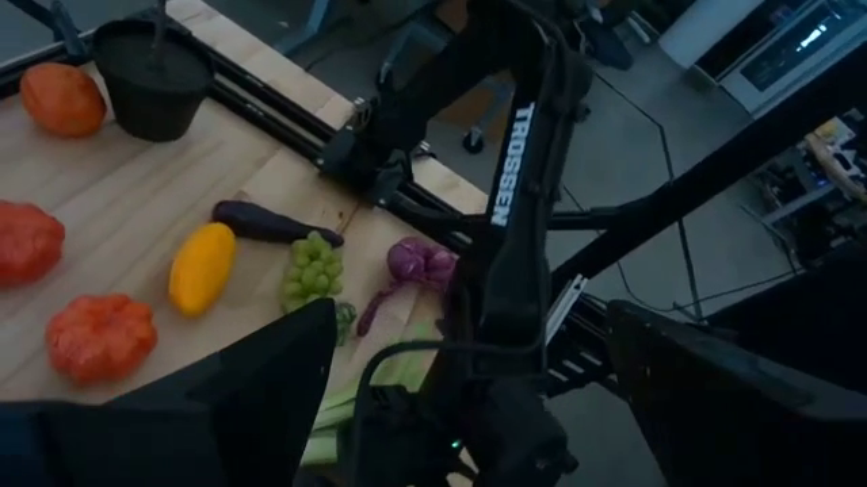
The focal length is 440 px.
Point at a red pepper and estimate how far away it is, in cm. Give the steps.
Position in the image: (31, 229)
Edge pixels: (32, 204), (32, 280)
Span in the image = 280 − 204 = 76 px
True span ≈ 6.8 cm
Depth = focal length × true span ÷ span in the image = 440 × 6.8 ÷ 76 = 39.4 cm
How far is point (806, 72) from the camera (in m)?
4.81
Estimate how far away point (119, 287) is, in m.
0.44
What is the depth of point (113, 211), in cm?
47.6
